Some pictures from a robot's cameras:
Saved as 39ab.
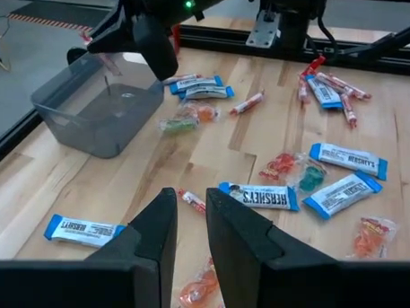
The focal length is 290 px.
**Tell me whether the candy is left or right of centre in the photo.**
Right

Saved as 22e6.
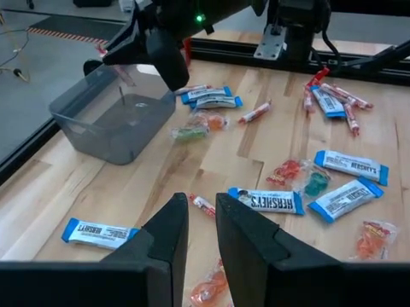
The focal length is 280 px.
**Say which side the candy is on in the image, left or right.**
Right

